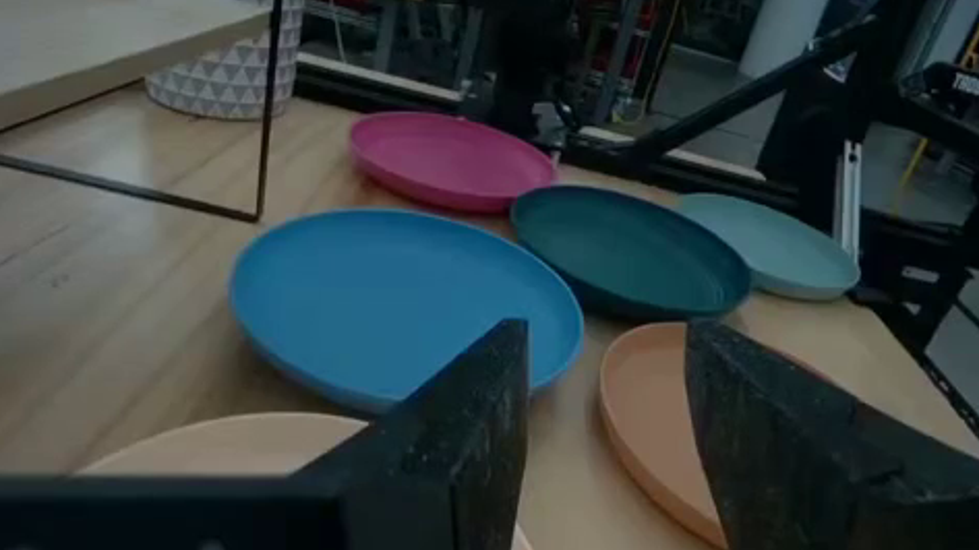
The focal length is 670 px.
Question: How much do the fingers need to go left or right to get in line with the blue plate at pixel (373, 288)?
A) right 12.3 cm B) left 12.3 cm
Answer: B) left 12.3 cm

Question: How far in front of the end effector tip, along its axis, is the terracotta plate at pixel (245, 445)?
A) 29.3 cm B) 125.8 cm C) 60.7 cm D) 14.1 cm
Answer: D) 14.1 cm

Question: what depth is the blue plate at pixel (373, 288) at
A) 86.9 cm B) 19.5 cm C) 41.2 cm
Answer: C) 41.2 cm

Question: What would it take, sideways and vertically, for the arm to point at the terracotta plate at pixel (245, 445)?
A) left 14.4 cm, down 12.7 cm B) left 14.4 cm, up 12.7 cm C) right 14.4 cm, down 12.7 cm D) right 14.4 cm, up 12.7 cm
Answer: A) left 14.4 cm, down 12.7 cm

